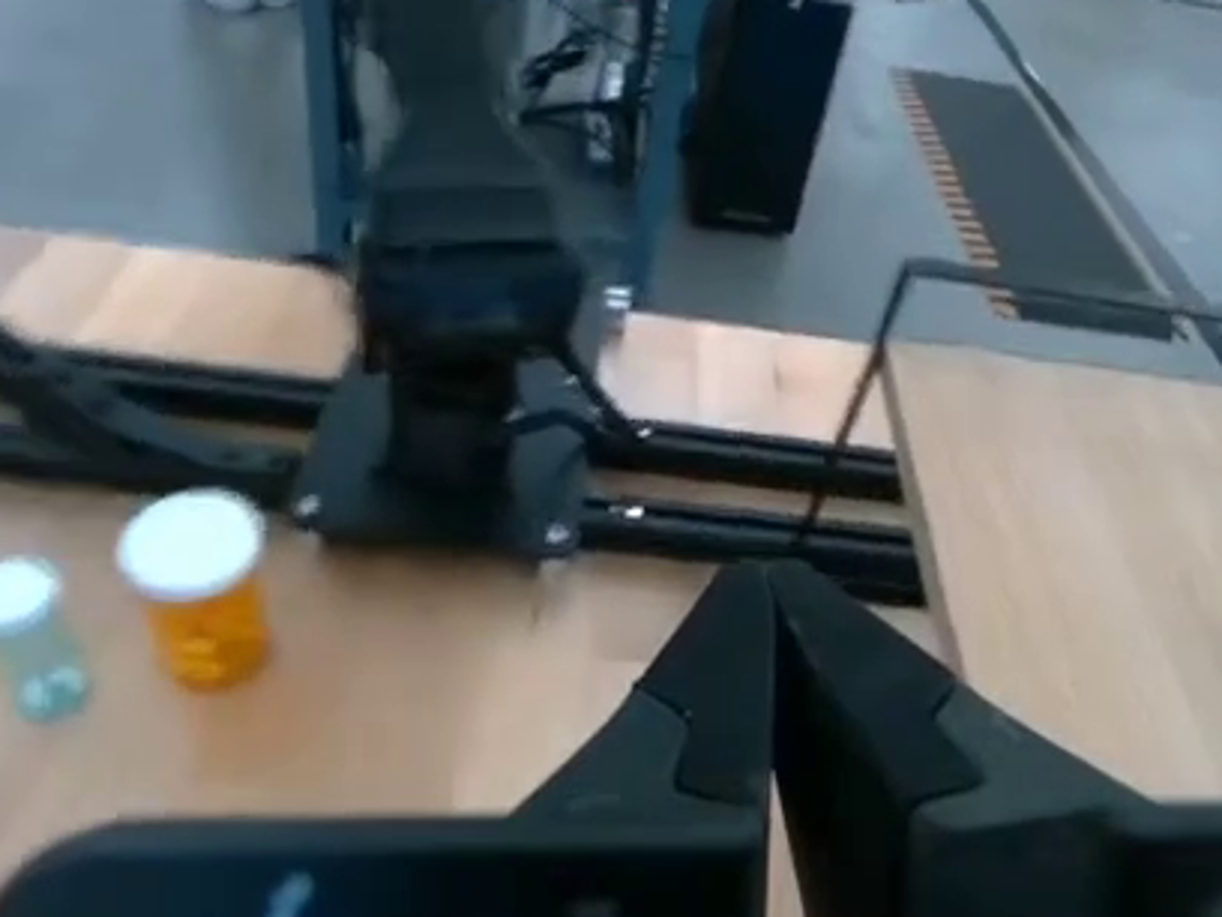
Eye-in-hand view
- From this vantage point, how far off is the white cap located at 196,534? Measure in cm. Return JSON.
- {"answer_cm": 34.2}
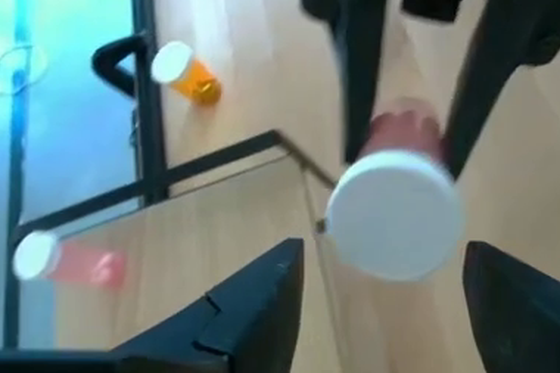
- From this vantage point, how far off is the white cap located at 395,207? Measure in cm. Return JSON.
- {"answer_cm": 9.7}
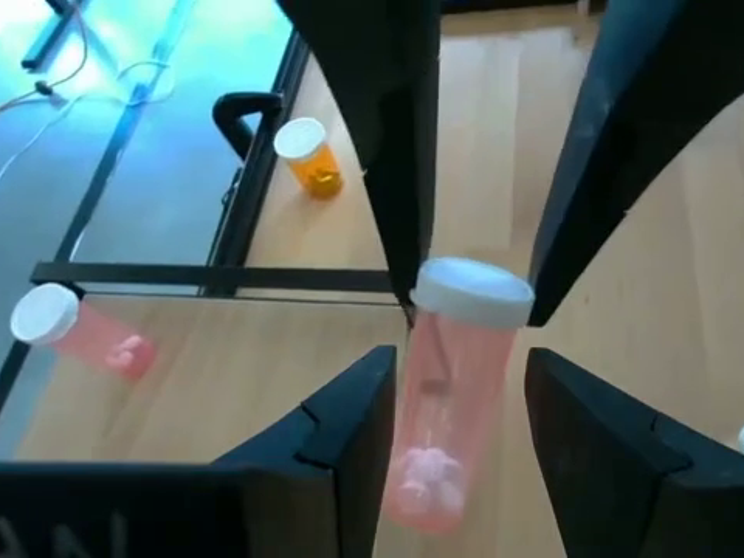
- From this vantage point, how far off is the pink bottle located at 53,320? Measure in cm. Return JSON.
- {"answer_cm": 21.3}
